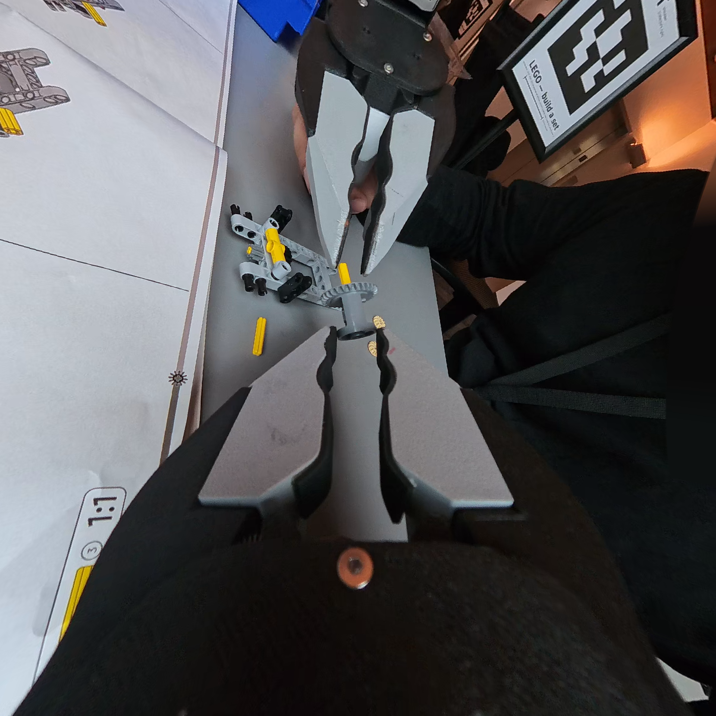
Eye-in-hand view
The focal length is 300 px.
I'd like the distance from the camera to the spot at pixel (514, 113). Tell me briefly.
Answer:
Depth: 70.1 cm.
between the spot at pixel (341, 75) and the spot at pixel (634, 131) which is further from camera
Tell me briefly.
Answer:
The spot at pixel (634, 131).
How far back from the lens is the spot at pixel (333, 499)? Tell me briefly.
Answer:
About 16.0 cm.
What distance separates the spot at pixel (614, 1) from the camera? Answer in a sentence.
Answer:
It's about 56.4 cm away.
